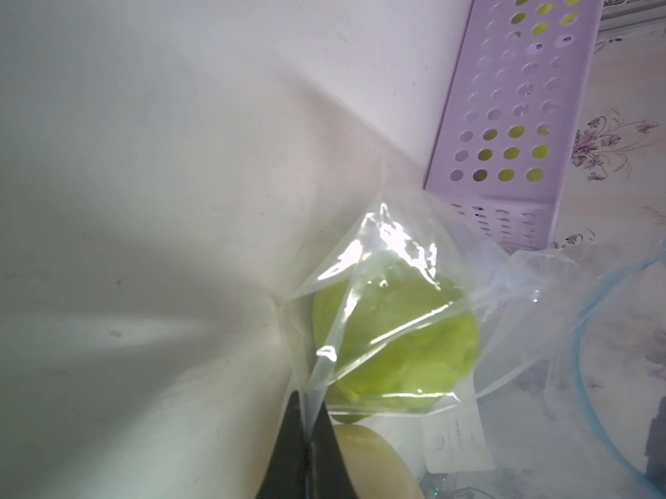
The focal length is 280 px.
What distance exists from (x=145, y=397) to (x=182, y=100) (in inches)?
3.22

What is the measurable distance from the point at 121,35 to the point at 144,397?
9.1cm

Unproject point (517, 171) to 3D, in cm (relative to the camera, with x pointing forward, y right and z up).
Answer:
(19.0, 11.7, 4.7)

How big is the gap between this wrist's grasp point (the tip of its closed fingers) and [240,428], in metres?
0.041

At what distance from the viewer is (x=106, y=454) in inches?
2.93

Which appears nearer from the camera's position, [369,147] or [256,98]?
[256,98]

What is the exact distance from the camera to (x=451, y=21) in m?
0.215

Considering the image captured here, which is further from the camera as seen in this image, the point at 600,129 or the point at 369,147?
the point at 600,129

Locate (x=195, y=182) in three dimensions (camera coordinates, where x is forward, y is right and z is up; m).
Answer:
(0.078, -0.040, 0.018)

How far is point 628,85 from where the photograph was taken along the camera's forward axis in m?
0.561

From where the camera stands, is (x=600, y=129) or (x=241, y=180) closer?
(x=241, y=180)

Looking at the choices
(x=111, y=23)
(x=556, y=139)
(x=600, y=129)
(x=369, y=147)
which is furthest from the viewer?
(x=600, y=129)

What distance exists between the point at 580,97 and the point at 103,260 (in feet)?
0.822

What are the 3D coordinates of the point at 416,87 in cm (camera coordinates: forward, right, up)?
(18.9, 5.4, 10.0)

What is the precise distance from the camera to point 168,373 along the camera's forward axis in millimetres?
85

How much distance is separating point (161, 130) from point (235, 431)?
108 millimetres

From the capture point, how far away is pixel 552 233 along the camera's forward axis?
0.198 meters

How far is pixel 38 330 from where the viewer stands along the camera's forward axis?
0.188 feet

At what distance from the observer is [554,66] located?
0.193m

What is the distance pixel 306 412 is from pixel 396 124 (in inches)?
6.09

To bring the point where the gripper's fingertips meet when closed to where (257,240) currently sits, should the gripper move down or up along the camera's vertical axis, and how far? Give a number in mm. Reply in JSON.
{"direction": "up", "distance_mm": 52}

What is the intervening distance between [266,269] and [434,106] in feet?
0.605

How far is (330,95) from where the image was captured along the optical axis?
116 mm

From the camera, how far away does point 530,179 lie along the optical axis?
0.184 m

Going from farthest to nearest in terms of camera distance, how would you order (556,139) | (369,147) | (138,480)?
(556,139), (369,147), (138,480)

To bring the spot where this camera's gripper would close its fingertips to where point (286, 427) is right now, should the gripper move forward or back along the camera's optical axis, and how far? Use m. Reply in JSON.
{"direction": "back", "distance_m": 0.020}

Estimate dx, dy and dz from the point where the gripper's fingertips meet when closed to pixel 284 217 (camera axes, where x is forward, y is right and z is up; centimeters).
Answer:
(1.3, -1.1, 6.1)
